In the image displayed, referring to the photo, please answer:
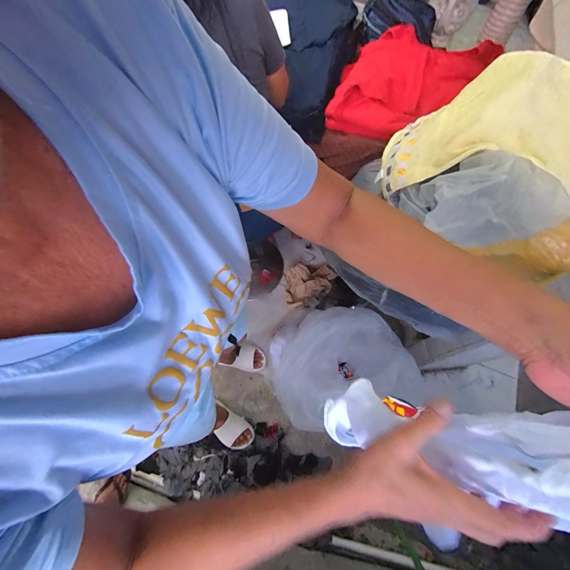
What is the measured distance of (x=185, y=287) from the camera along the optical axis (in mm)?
205

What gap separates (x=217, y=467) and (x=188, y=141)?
118.1 cm

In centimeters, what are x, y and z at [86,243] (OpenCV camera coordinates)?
(-10.4, -2.2, 14.3)

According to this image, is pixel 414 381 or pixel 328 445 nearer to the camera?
pixel 414 381

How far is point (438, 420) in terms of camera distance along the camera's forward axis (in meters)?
0.240

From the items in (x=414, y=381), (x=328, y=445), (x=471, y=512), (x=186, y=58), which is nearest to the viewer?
(x=186, y=58)

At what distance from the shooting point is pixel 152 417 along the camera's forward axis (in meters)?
0.204

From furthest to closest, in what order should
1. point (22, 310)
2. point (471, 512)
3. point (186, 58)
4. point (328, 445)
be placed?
point (328, 445), point (471, 512), point (186, 58), point (22, 310)

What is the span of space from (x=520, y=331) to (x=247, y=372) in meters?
1.103

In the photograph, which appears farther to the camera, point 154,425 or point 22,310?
point 154,425

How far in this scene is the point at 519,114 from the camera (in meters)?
0.497

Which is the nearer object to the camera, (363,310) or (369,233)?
(369,233)

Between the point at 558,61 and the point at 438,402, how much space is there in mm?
671

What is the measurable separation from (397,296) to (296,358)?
0.477 metres

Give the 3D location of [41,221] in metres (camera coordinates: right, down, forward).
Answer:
(-0.113, -0.030, 0.126)

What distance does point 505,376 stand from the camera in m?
1.215

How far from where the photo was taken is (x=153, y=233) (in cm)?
16.8

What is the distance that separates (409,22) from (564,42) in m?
0.534

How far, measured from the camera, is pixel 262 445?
1.082m

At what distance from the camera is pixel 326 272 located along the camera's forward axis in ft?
4.427

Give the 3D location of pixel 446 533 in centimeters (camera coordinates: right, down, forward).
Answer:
(34.7, 53.3, 58.4)

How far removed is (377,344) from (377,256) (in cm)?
83.3

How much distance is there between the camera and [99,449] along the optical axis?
0.591 ft
